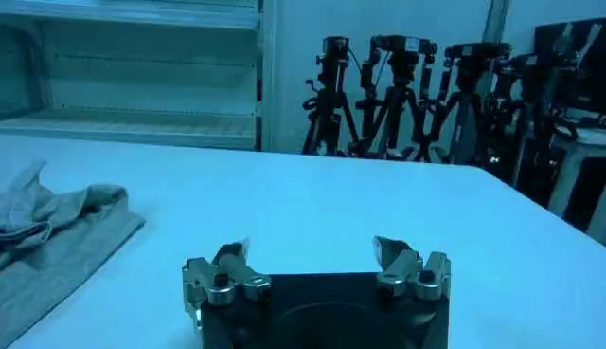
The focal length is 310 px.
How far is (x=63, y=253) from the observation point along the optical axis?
297 millimetres
